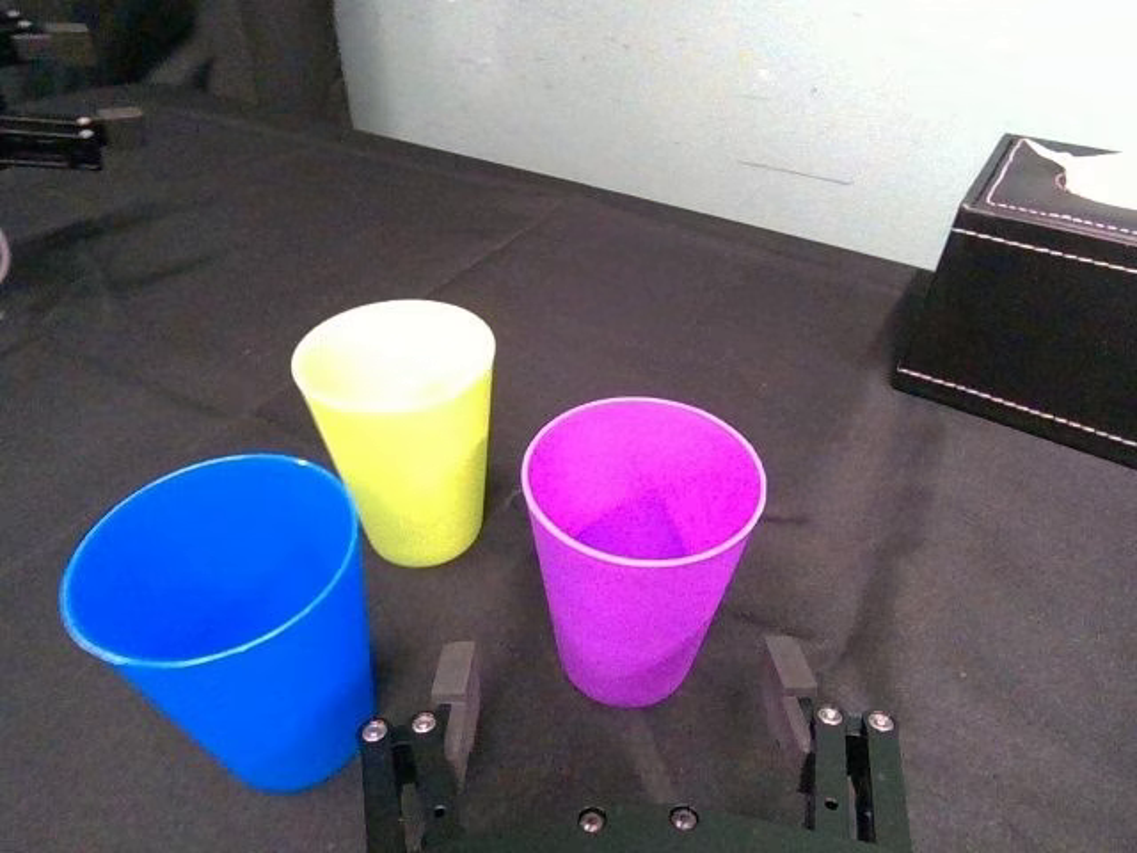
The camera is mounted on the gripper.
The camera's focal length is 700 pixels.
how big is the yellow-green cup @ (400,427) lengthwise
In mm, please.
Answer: 96 millimeters
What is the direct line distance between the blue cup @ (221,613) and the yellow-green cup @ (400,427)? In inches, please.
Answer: 3.1 inches
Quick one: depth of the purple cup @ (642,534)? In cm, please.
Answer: 23.7 centimeters
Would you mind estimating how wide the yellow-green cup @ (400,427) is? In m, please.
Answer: 0.054 meters
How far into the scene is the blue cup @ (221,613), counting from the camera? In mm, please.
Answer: 207 millimeters
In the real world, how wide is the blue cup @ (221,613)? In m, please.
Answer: 0.087 meters
